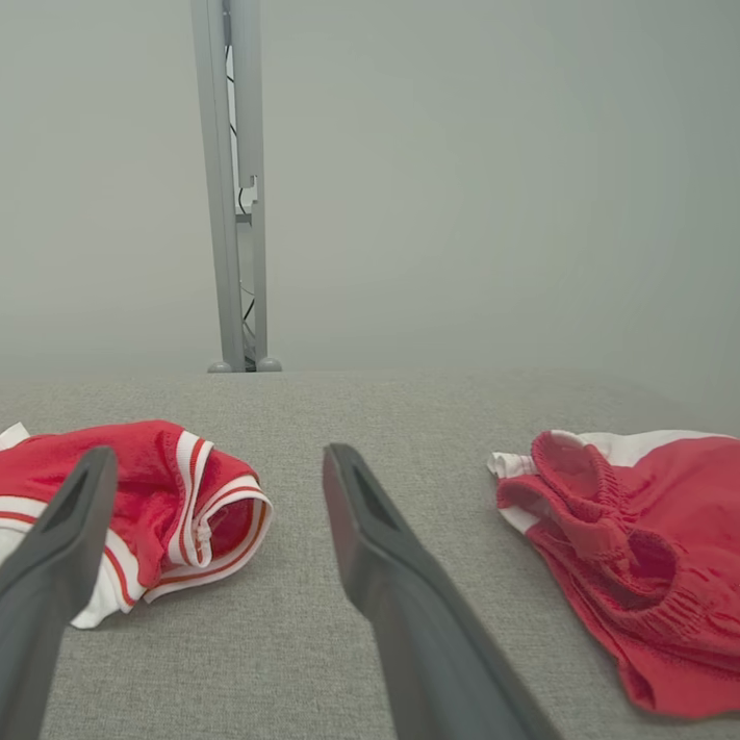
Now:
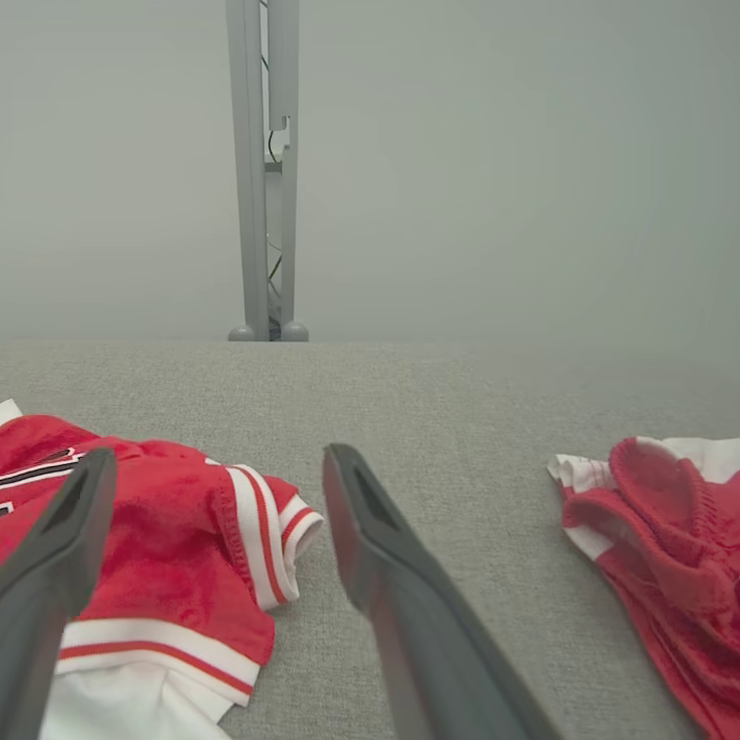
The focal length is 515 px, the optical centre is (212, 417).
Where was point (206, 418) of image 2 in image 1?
hidden
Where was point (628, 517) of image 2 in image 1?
[545, 494]
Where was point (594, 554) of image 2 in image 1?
[524, 528]
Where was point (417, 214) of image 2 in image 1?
[374, 259]
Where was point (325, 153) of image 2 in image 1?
[289, 207]
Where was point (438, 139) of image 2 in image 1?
[388, 194]
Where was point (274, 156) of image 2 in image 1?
[243, 209]
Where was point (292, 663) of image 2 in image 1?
[276, 625]
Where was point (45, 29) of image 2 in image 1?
[36, 102]
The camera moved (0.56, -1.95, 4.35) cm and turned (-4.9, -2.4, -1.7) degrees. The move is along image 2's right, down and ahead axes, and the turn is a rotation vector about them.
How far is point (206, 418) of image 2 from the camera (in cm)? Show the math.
Same point in image 1: hidden, so can't triangulate
Depth ≈ 34.1 cm
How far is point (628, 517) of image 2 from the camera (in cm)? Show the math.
Same point in image 1: (545, 494)
Lens distortion: too large to triangulate
Depth ≈ 19.9 cm
